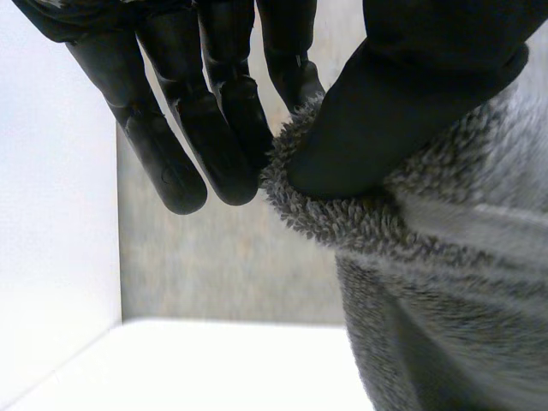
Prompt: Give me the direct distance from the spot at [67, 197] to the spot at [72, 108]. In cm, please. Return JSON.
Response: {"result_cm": 15.0}

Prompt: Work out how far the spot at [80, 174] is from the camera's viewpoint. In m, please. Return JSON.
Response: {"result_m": 0.569}

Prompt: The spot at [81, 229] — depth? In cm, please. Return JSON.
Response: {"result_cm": 57.3}

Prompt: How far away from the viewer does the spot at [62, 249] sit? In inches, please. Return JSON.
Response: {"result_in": 20.8}

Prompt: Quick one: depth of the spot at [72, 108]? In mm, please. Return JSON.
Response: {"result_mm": 554}

